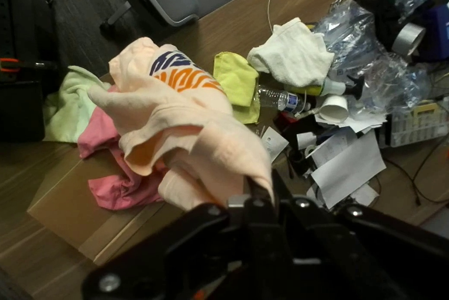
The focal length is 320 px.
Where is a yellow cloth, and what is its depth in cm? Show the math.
Location: (235, 74)
Edges: (223, 51), (258, 117)
Size in the image = √((258 - 223)² + (117 - 51)²) = 75 px
Physical size ≈ 24.2 cm
Depth = focal length × physical size / size in the image = 320 × 24.2 / 75 = 103.3 cm
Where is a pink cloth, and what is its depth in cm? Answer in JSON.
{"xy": [122, 192], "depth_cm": 67.9}
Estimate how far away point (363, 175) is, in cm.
122.0
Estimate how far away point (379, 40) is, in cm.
102.3
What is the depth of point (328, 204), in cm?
121.9
